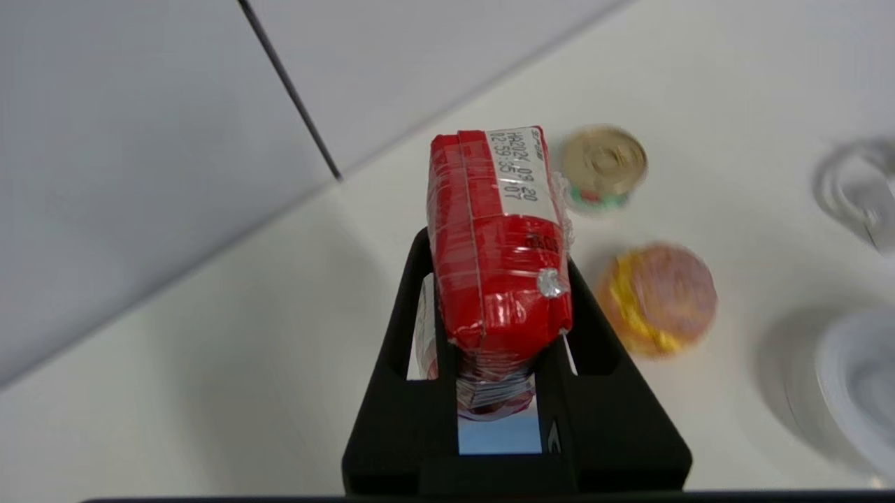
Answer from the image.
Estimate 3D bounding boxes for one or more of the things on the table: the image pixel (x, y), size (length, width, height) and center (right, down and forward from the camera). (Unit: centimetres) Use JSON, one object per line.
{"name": "toy burger", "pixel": [659, 300], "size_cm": [6.5, 6.4, 5.5], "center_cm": [13.6, 3.7, 29.9]}
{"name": "small tin can", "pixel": [602, 165], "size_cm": [6.3, 6.1, 3.7], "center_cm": [12.4, -6.2, 36.3]}

